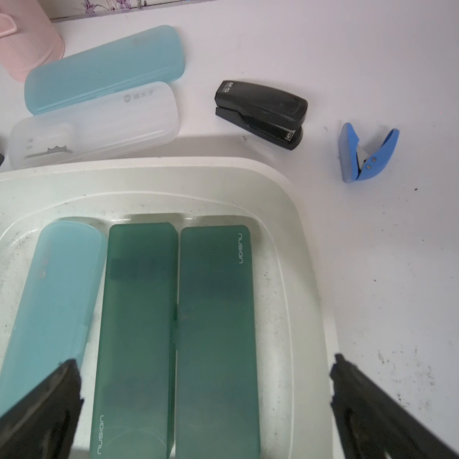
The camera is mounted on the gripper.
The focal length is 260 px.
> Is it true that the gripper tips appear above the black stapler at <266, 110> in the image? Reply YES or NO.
NO
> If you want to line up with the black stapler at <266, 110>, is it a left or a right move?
right
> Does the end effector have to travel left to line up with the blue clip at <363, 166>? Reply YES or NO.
NO
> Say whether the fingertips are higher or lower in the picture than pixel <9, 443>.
higher
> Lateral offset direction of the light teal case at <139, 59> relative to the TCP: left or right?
left
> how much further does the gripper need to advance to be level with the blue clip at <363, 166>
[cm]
19.6 centimeters
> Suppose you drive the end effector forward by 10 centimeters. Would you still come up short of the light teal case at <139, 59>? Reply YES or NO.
YES
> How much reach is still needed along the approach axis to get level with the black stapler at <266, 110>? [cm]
22.8 centimeters
